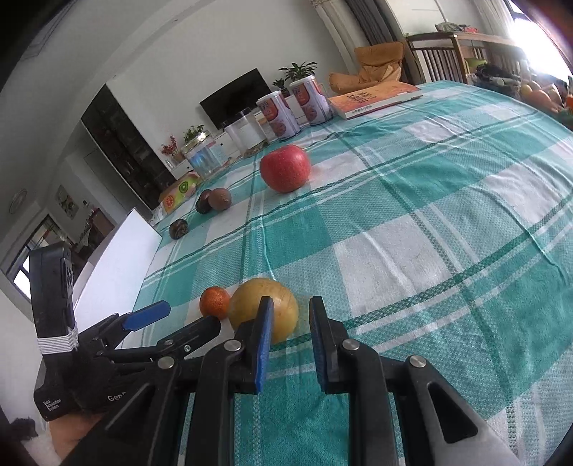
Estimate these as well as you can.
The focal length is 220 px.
1. Check whether the apple measures more than 44 mm from side to side. Reply YES or NO.
YES
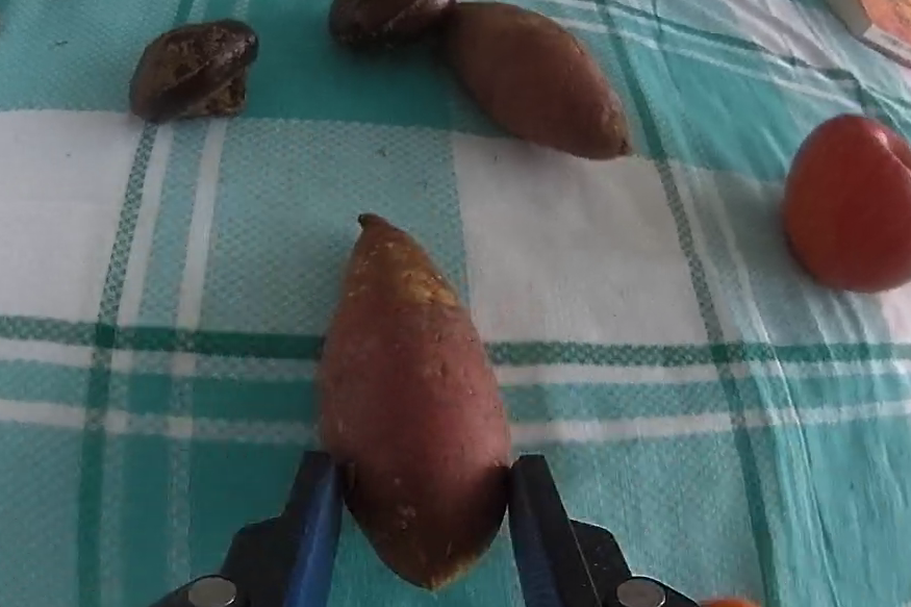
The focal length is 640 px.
2. Check whether the sweet potato located at (413, 423) measures more than 80 mm from side to side. Reply YES or NO.
NO
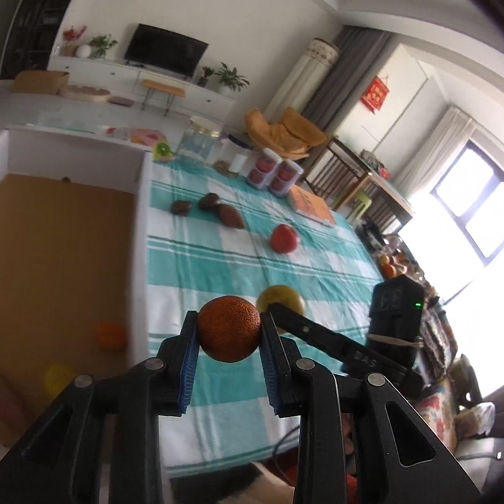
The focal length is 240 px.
3. Check whether the red apple measures more than 90 mm from side to side. Reply YES or NO.
NO
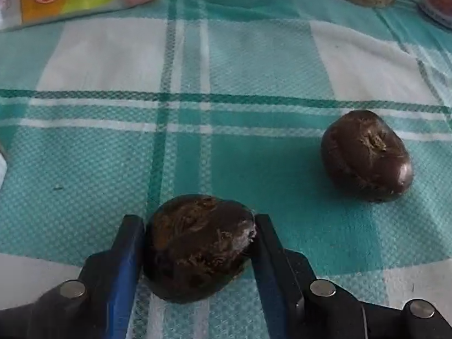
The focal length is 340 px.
4. Check whether the dark fruit located at (199, 238) measures more than 19 mm from side to side. Reply YES or NO.
YES
